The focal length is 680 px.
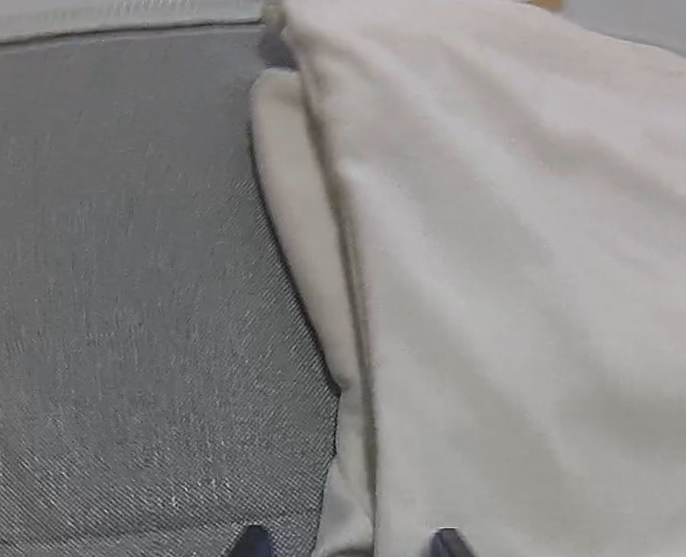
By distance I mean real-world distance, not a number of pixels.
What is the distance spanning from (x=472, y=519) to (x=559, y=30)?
204 millimetres

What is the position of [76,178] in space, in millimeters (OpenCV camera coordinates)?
(-93, -37, 224)

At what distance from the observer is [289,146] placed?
0.217 metres

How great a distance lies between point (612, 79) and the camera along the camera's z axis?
0.865 feet

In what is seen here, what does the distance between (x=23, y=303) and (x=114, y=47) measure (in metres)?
0.118

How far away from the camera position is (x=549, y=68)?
0.822 ft

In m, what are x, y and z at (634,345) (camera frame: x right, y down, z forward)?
(0.090, 0.019, 0.194)

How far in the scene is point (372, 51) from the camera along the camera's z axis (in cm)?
21.7

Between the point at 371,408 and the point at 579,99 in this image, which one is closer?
the point at 371,408

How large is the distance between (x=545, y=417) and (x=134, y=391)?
0.120m

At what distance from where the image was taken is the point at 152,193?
227 mm

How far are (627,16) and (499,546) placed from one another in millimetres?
316

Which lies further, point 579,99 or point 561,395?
point 579,99

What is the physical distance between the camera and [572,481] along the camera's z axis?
17.3 centimetres

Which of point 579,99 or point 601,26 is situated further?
point 601,26

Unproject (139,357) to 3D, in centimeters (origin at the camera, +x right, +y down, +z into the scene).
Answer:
(-6.2, 2.3, 19.9)

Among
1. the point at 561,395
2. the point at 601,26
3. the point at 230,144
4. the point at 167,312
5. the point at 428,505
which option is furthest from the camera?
the point at 601,26

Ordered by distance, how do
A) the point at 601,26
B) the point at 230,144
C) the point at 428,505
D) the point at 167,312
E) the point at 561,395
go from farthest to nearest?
the point at 601,26 > the point at 230,144 > the point at 167,312 > the point at 561,395 > the point at 428,505

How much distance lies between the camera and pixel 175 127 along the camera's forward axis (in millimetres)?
242

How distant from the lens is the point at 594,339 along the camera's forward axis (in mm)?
191

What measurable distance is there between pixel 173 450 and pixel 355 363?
2.34 inches

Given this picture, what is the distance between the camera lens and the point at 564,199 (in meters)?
0.219

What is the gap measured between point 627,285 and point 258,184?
0.428ft
